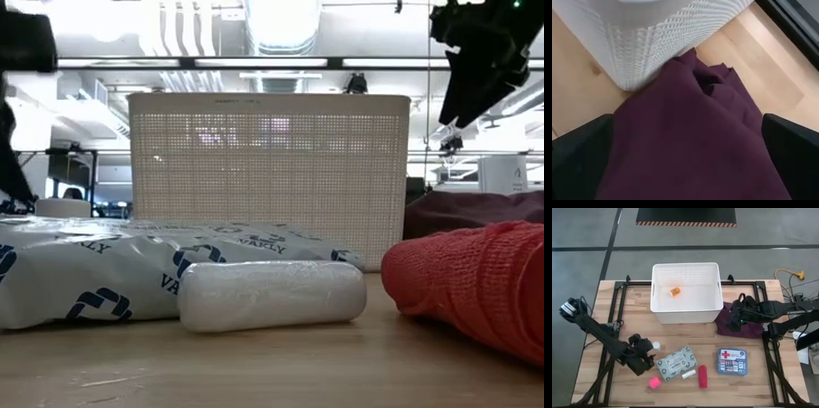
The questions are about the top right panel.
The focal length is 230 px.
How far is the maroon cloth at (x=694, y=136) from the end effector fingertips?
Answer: 10.3 cm
